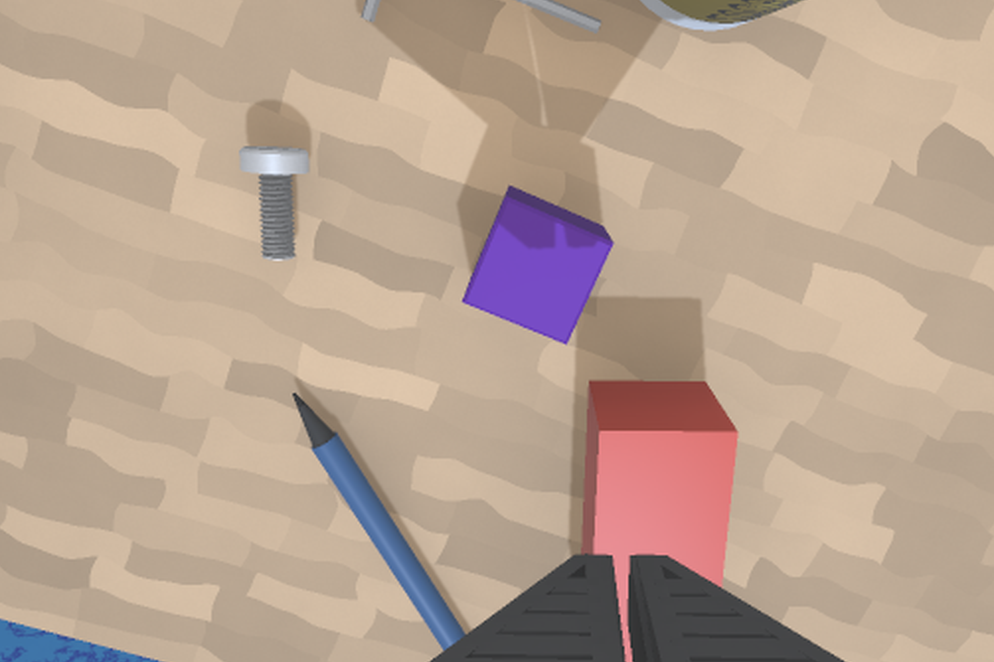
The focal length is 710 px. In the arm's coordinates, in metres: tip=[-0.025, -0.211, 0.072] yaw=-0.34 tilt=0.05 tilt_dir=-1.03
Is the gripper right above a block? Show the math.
Block: at (657, 479)
Where the gripper would land: (581, 380)
Error right in the picture ~ 0.016 m
Error up in the picture ~ -0.012 m
Picture right, in the arm's axes = (cos(yaw), sin(yaw)) = (cos(-0.34), sin(-0.34)) = (0.943, -0.333)
Picture up, in the arm's axes = (-sin(yaw), cos(yaw)) = (0.333, 0.943)
Move = error right * picture right + error up * picture up = 0.016 * (0.943, -0.333) + (-0.012) * (0.333, 0.943) = (0.011, -0.017) m
Target = tip + move = (-0.025, -0.211) + (0.011, -0.017) = (-0.014, -0.228) m
Length of the move = sqrt(0.011**2 + (-0.017)**2) = 0.02025 m
Lined up (within 0.02 m)? 0.02025 >= 0.02, so no
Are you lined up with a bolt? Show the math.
Bolt: at (275, 194)
Where the gripper would land: (581, 380)
Error right in the picture ~ -0.074 m
Error up in the picture ~ 0.051 m
Picture right, in the arm's axes = (cos(yaw), sin(yaw)) = (cos(-0.34), sin(-0.34)) = (0.943, -0.333)
Picture up, in the arm's axes = (-sin(yaw), cos(yaw)) = (0.333, 0.943)
Move = error right * picture right + error up * picture up = -0.074 * (0.943, -0.333) + 0.051 * (0.333, 0.943) = (-0.053, 0.073) m
Target = tip + move = (-0.025, -0.211) + (-0.053, 0.073) = (-0.078, -0.138) m
Length of the move = sqrt((-0.053)**2 + 0.073**2) = 0.090 m
Lined up (within 0.02 m)? 0.090 >= 0.02, so no
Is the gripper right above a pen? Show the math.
Pen: at (380, 526)
Where the gripper would land: (581, 380)
Error right in the picture ~ -0.055 m
Error up in the picture ~ -0.040 m
Picture right, in the arm's axes = (cos(yaw), sin(yaw)) = (cos(-0.34), sin(-0.34)) = (0.943, -0.333)
Picture up, in the arm's axes = (-sin(yaw), cos(yaw)) = (0.333, 0.943)
Move = error right * picture right + error up * picture up = -0.055 * (0.943, -0.333) + (-0.040) * (0.333, 0.943) = (-0.065, -0.019) m
Target = tip + move = (-0.025, -0.211) + (-0.065, -0.019) = (-0.090, -0.230) m
Length of the move = sqrt((-0.065)**2 + (-0.019)**2) = 0.068 m
Lined up (within 0.02 m)? 0.068 >= 0.02, so no
